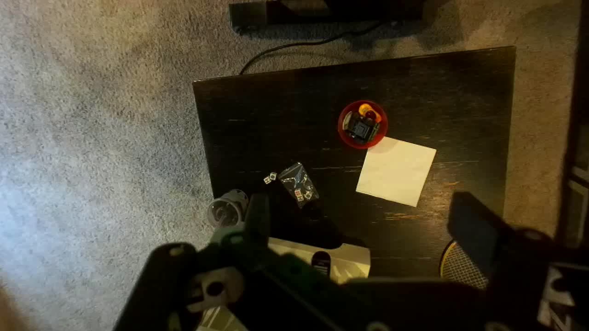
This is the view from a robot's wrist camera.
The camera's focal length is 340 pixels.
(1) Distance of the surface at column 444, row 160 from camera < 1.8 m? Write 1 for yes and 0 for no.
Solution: 1
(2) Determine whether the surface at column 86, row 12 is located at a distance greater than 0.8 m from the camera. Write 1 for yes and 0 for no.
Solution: 1
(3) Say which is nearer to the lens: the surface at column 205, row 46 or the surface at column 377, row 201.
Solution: The surface at column 377, row 201 is nearer.
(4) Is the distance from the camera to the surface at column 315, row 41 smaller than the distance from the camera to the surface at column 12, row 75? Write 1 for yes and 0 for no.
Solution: 1
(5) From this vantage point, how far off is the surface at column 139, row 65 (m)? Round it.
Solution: The surface at column 139, row 65 sits about 1.3 m away.
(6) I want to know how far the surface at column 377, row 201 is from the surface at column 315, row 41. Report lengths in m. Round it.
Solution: About 0.6 m.
